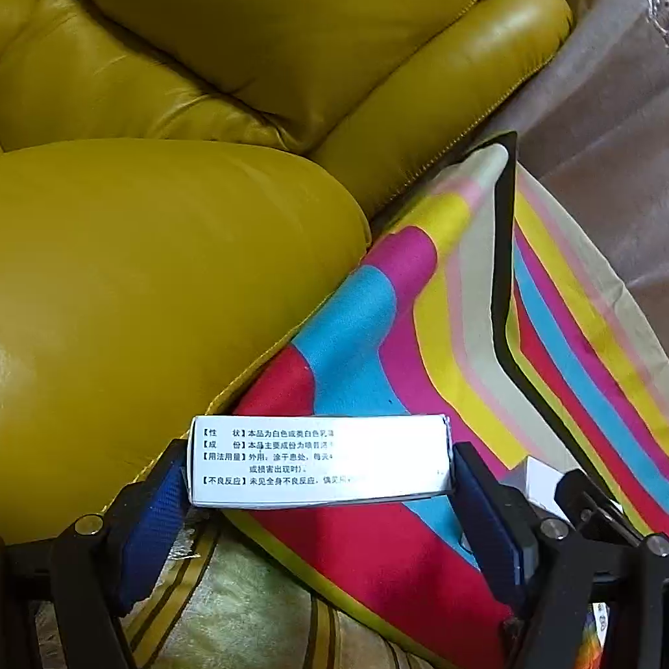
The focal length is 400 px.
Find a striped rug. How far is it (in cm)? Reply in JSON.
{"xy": [263, 655], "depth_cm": 11.4}
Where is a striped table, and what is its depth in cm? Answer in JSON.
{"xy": [392, 564], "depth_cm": 18.1}
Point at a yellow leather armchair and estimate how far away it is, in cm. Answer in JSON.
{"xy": [68, 214], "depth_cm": 14.1}
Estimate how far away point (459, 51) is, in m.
0.31
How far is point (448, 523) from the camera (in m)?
0.22
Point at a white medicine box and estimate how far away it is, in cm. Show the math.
Position in the image: (321, 461)
Endpoints: (318, 415), (318, 506)
Apparent span = 506 - 415 = 91 px
True span ≈ 2.4 cm
Distance = focal length × true span / apparent span = 400 × 2.4 / 91 = 10.5 cm
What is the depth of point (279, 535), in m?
0.16
